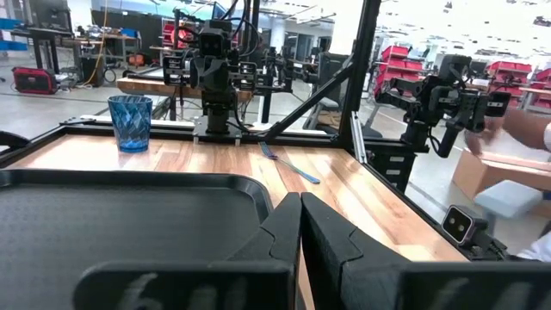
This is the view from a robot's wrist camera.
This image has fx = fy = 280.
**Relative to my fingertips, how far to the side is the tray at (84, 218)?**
My estimate is 0.278 m to the left.

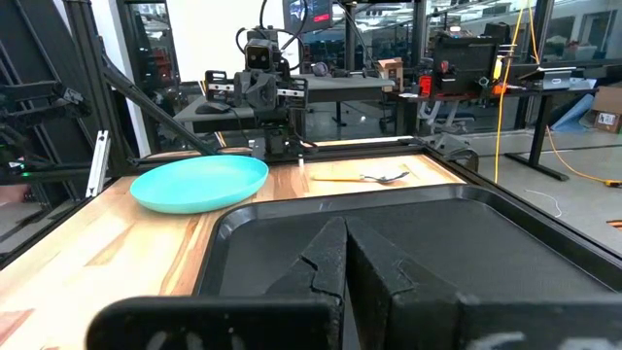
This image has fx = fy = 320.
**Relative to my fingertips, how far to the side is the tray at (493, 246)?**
My estimate is 0.220 m to the right.

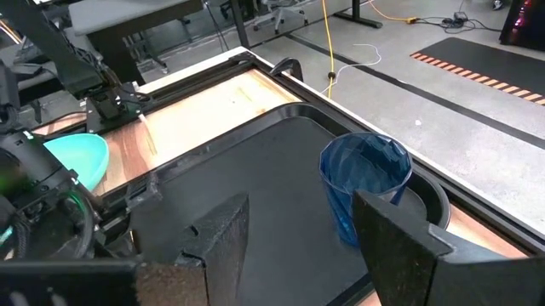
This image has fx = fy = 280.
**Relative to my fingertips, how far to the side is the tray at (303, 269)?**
My estimate is 0.020 m to the right.

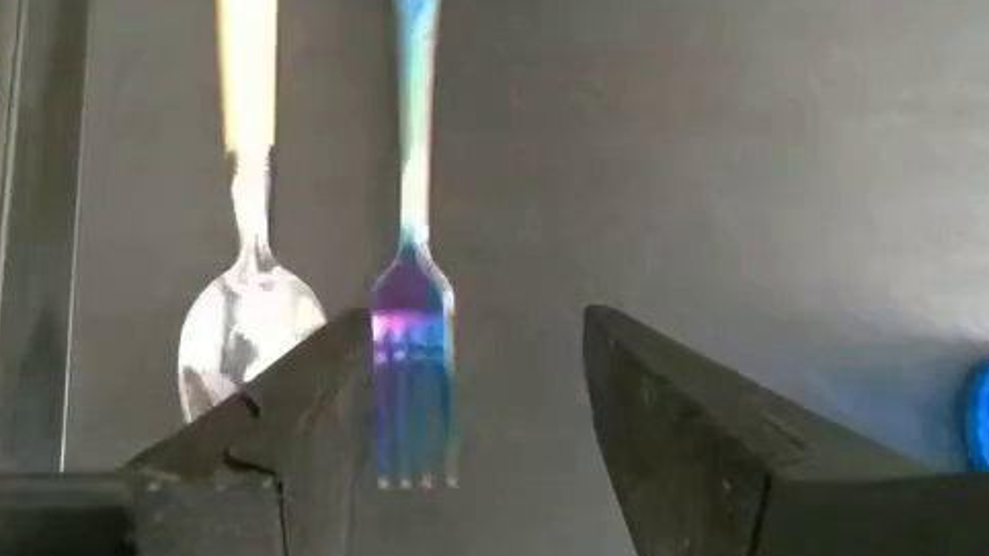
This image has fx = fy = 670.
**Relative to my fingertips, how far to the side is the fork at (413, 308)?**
My estimate is 0.013 m to the left.

